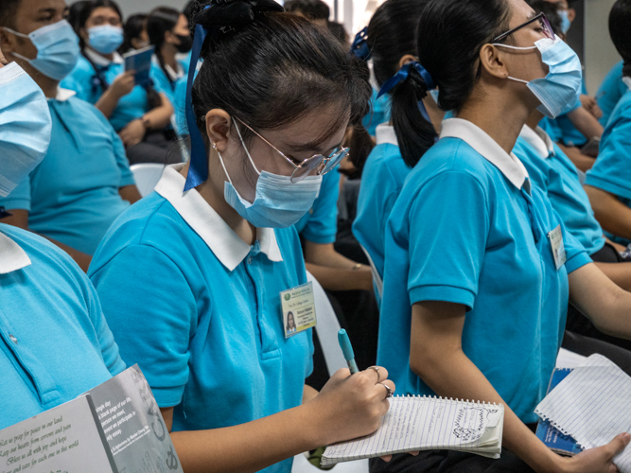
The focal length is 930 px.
- closer to camera (the hair tie seen at column 404, row 77 vs the blue hair ribbon seen at column 194, row 131): the blue hair ribbon
- farther from camera (pixel column 572, row 76 vs pixel column 578, row 199): pixel column 578, row 199
- depth reading for pixel column 226, row 270: 1.30 meters
- range to pixel column 216, row 222: 1.30 meters
- d(the blue hair ribbon seen at column 194, row 131, the hair tie seen at column 404, row 77): 0.50 meters
